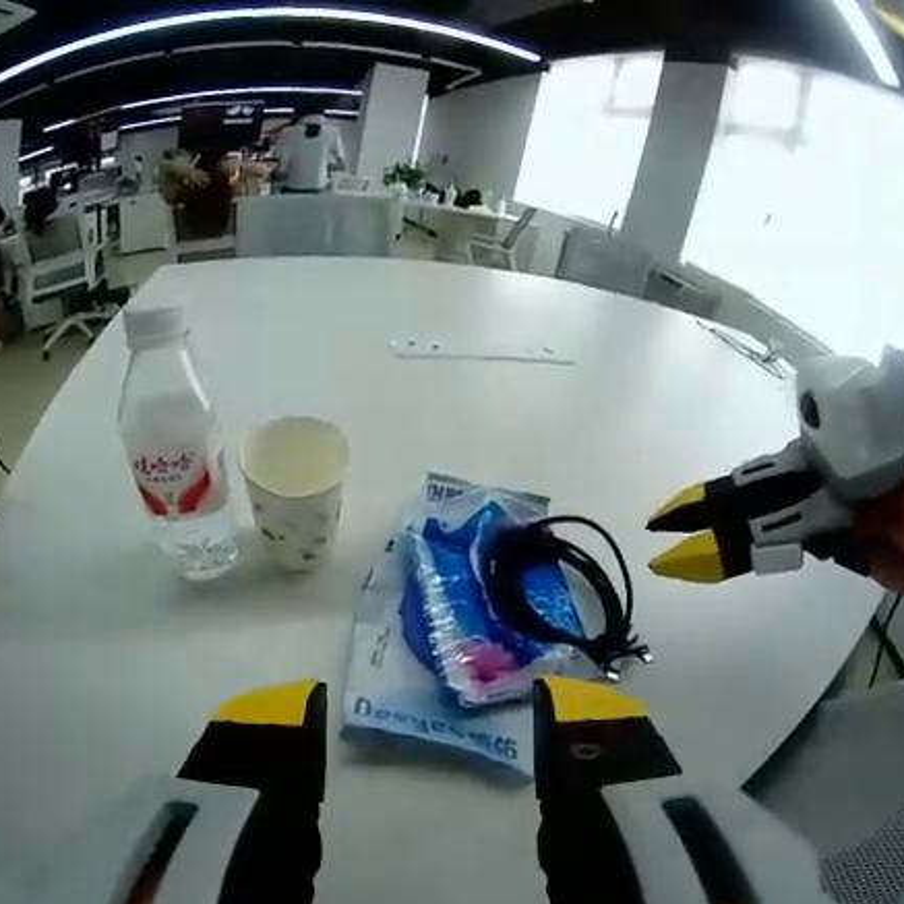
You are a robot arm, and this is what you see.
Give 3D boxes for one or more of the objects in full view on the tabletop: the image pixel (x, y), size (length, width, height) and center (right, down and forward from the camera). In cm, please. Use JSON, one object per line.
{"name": "white paper cup", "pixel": [292, 468], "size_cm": [6.9, 6.1, 7.7], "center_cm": [-9.8, 3.2, 26.0]}

